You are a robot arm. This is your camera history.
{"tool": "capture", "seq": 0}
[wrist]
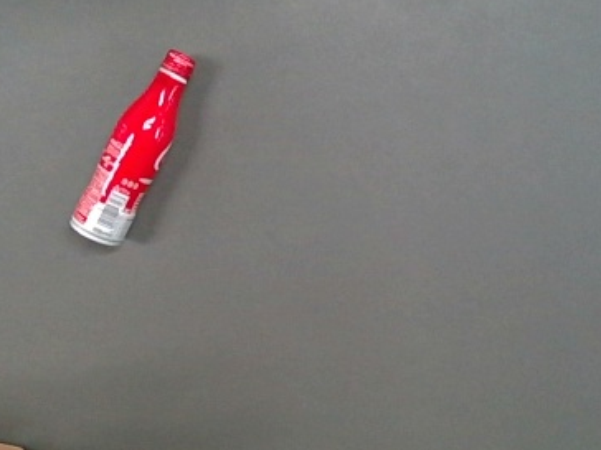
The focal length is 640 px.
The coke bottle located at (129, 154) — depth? Around 22.6 inches
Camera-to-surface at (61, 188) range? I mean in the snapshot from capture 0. Around 24.2 inches
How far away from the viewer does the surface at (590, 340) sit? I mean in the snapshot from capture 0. Around 26.3 inches
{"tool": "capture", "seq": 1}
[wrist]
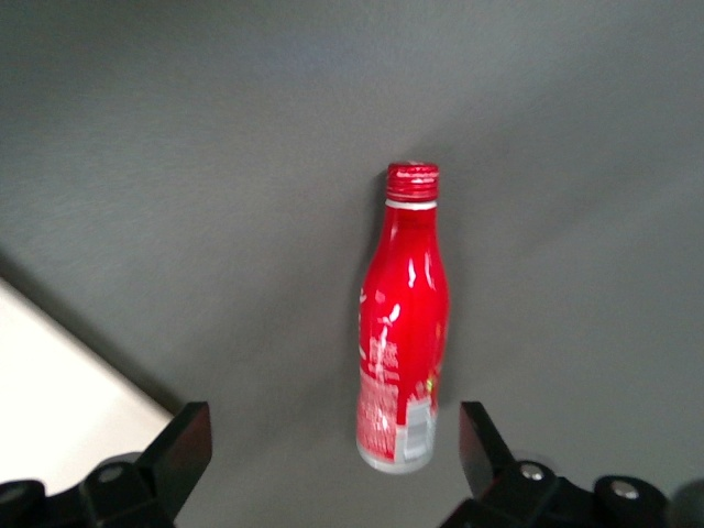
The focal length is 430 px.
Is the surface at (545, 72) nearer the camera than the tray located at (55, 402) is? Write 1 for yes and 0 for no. 1
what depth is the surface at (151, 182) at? Around 9.2 inches
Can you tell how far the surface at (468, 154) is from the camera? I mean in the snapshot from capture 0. Around 25.0 inches
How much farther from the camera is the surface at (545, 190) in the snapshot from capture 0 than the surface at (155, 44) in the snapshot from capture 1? 17.0 inches
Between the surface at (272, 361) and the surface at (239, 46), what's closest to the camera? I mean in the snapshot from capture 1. The surface at (239, 46)
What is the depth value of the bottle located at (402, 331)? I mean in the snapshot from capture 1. Around 9.0 inches
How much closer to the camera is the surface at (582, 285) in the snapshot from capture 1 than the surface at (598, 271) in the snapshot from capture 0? 14.8 inches
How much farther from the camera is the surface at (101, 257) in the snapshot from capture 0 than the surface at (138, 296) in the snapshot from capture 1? 14.7 inches
